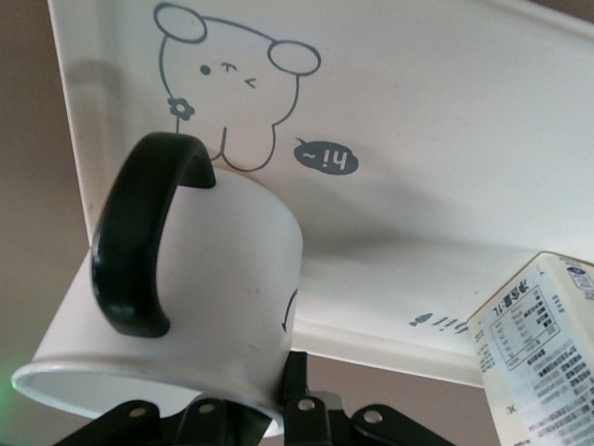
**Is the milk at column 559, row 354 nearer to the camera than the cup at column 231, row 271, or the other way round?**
the cup

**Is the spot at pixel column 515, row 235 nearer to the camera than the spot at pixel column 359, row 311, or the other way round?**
the spot at pixel column 515, row 235

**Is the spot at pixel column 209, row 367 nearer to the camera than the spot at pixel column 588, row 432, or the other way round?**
the spot at pixel column 209, row 367

